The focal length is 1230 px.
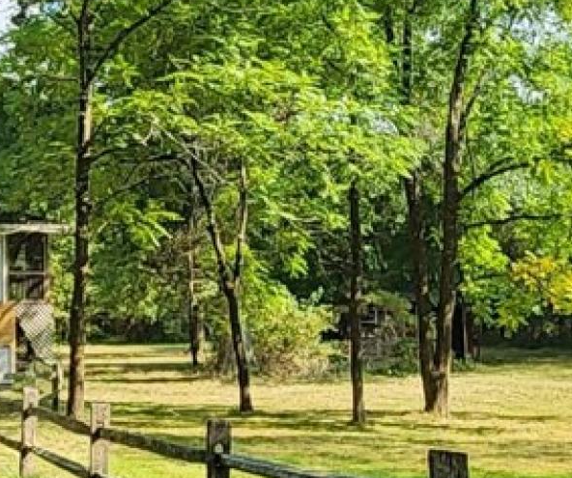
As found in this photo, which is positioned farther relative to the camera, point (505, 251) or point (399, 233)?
point (399, 233)

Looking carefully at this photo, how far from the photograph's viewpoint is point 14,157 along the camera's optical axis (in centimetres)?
2646

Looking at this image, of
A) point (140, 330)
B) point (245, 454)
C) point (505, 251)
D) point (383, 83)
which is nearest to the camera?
point (245, 454)

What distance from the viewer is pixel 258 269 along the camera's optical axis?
31.0 meters

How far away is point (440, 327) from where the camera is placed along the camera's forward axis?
25.9 metres

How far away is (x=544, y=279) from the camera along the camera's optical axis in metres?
25.7

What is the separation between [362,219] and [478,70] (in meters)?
6.00

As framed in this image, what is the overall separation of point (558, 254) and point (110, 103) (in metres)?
10.1

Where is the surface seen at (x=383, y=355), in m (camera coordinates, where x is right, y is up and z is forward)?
(3.50, -4.23, 45.09)

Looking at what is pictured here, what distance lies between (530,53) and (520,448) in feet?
27.0

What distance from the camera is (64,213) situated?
3428cm

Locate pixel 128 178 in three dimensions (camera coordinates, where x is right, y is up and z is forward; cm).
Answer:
(-308, 120, 2399)

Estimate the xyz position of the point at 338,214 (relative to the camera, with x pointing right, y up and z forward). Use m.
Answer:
(1.18, 0.55, 27.99)

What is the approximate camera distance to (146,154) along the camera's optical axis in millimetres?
22917

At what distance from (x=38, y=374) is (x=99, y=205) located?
1395 centimetres

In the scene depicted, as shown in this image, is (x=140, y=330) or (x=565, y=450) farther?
(x=140, y=330)

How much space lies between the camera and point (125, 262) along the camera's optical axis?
3714cm

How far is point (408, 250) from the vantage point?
1894 inches

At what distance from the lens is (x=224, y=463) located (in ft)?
26.2

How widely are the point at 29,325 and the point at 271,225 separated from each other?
441 inches

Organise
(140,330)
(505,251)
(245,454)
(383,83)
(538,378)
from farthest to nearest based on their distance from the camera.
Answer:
1. (140,330)
2. (538,378)
3. (505,251)
4. (383,83)
5. (245,454)

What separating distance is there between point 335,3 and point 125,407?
11.9 meters

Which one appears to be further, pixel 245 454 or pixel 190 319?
pixel 190 319
